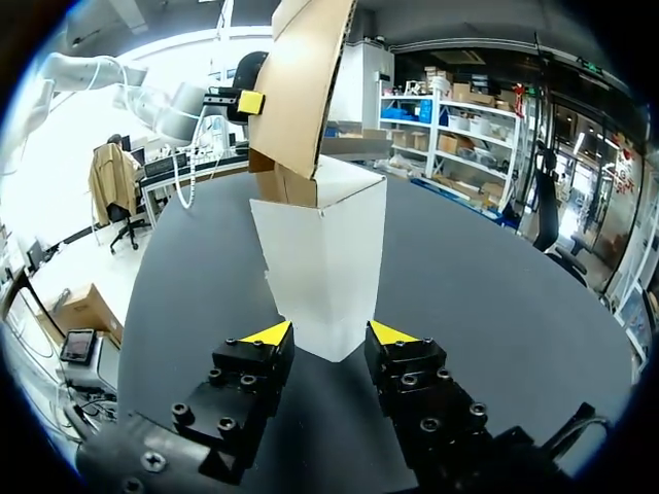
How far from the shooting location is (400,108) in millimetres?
2875

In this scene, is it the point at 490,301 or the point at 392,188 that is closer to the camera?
the point at 490,301

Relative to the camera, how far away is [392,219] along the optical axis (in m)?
0.387

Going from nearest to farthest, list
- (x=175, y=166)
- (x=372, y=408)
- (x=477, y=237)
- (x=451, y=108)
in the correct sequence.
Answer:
1. (x=372, y=408)
2. (x=477, y=237)
3. (x=175, y=166)
4. (x=451, y=108)

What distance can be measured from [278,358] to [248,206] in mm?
406

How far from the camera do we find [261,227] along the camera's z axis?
116 millimetres

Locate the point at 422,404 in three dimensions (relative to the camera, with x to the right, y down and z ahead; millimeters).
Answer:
(29, 51, 52)

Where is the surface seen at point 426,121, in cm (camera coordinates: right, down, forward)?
(128.4, -169.6, 237.5)

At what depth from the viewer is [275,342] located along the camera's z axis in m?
0.087

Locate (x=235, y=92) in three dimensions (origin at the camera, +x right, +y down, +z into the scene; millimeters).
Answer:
(-127, -204, 210)

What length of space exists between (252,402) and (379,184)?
10.7 cm

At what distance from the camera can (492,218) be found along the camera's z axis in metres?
1.729

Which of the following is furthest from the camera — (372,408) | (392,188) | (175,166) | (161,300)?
(392,188)

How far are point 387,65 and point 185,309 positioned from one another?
4328mm

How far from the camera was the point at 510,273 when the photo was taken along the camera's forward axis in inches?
10.02

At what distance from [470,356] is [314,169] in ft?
0.657

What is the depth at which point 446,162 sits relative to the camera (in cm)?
252.2

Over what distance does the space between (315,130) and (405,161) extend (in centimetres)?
335.9

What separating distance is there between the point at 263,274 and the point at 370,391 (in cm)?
17.7

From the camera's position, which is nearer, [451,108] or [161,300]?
[161,300]

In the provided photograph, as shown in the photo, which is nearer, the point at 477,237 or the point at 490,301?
the point at 490,301

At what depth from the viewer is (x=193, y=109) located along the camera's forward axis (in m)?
0.317

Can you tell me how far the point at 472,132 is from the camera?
1.876m
